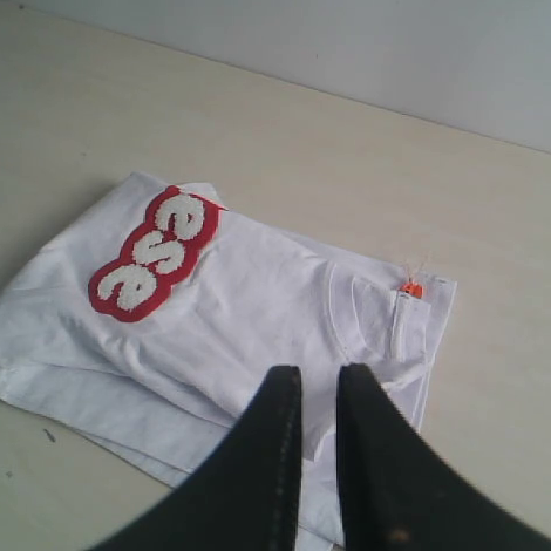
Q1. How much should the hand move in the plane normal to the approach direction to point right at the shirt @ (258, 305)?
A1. left 1.7 in, down 4.9 in

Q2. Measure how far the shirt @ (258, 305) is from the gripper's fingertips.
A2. ~13.0 in

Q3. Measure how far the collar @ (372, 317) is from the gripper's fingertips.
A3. ~12.7 in

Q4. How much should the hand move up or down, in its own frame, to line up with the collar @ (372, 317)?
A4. down 5.1 in

